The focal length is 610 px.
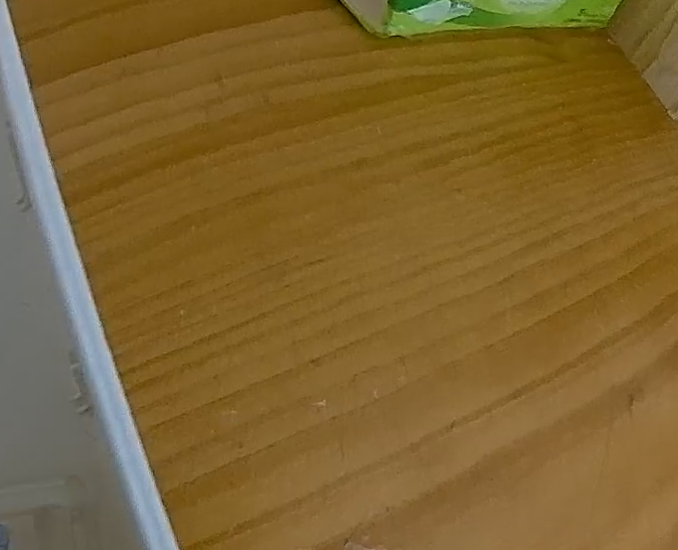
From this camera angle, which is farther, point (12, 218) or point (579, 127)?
point (579, 127)

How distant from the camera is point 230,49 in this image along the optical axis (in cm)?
18.9

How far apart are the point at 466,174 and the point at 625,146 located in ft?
0.288

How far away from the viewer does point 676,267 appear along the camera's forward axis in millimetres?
211

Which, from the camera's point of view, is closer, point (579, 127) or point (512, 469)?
point (512, 469)

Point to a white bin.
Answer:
(46, 239)

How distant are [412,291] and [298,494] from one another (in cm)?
6.3

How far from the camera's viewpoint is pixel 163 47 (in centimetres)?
18.3

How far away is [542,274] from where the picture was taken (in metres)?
0.185

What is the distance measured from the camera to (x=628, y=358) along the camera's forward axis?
0.606 ft

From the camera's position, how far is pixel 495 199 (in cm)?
19.2

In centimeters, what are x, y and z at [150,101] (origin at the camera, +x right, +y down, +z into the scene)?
(-5.2, -5.4, 17.3)

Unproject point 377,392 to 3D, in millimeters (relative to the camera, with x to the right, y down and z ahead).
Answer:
(10, 29, 153)

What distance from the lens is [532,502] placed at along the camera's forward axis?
154mm

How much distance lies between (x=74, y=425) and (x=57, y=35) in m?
0.130

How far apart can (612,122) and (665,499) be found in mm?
145

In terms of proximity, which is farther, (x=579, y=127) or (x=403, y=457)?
(x=579, y=127)

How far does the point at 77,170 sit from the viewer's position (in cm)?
15.7
